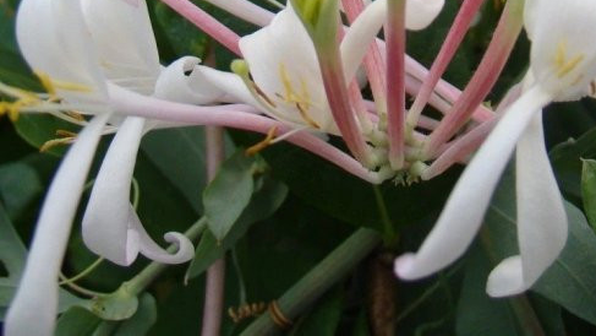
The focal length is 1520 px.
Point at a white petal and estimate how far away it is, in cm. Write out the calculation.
Location: (471, 193)
Edge pixels: (413, 278), (537, 90)
Span in pixels = sqrt((537 - 413)**2 + (278 - 90)**2) = 225 px
Real span ~ 2.4 cm
Depth = focal length * real span / span in pixels = 1520 * 2.4 / 225 = 16.2 cm
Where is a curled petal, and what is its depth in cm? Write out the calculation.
Location: (532, 217)
Edge pixels: (523, 291), (540, 112)
Span in pixels = sqrt((540 - 523)**2 + (291 - 112)**2) = 180 px
Real span ~ 2.0 cm
Depth = focal length * real span / span in pixels = 1520 * 2.0 / 180 = 16.9 cm
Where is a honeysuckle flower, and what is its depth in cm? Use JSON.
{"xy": [559, 81], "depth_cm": 17.4}
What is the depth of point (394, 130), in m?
0.187
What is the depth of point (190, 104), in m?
0.194
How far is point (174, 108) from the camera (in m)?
0.190
